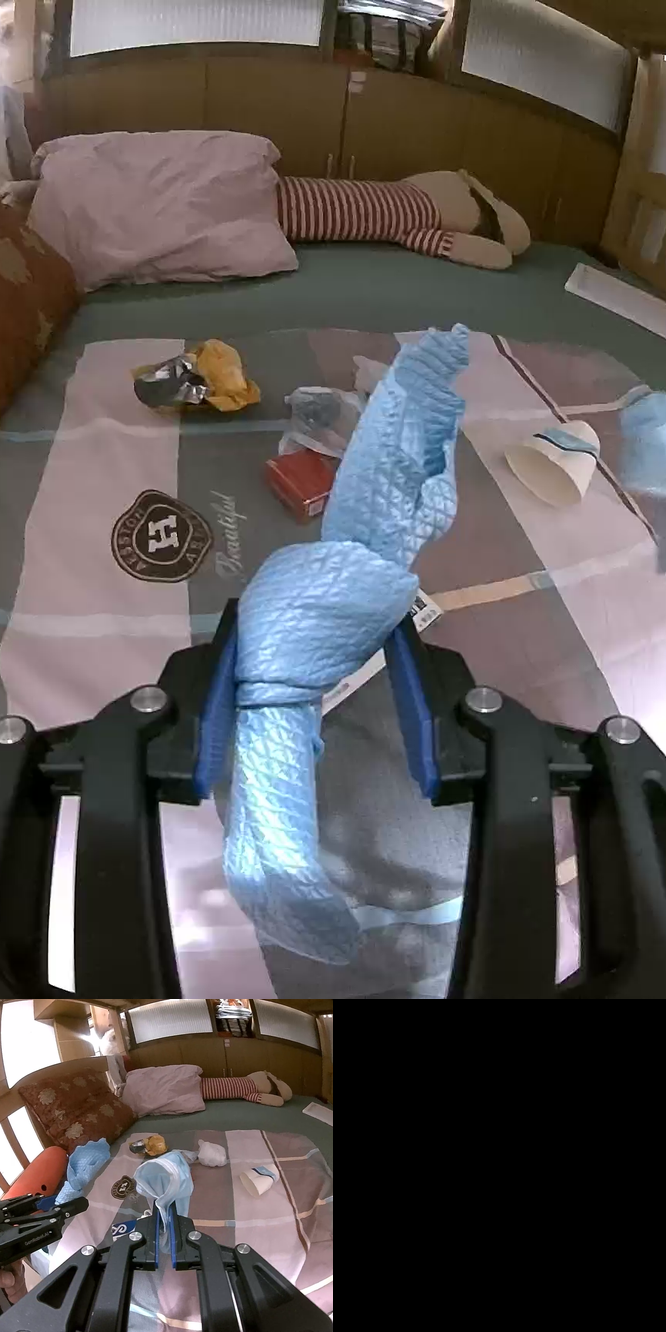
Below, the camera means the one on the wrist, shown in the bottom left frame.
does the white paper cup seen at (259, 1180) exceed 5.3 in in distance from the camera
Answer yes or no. yes
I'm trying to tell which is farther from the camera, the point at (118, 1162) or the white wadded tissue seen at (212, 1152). the point at (118, 1162)
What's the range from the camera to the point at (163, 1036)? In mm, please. 1053 mm
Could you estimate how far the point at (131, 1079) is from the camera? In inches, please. 34.6 in
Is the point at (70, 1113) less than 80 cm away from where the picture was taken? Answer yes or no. yes
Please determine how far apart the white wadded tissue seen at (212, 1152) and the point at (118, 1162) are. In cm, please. 31.8 cm
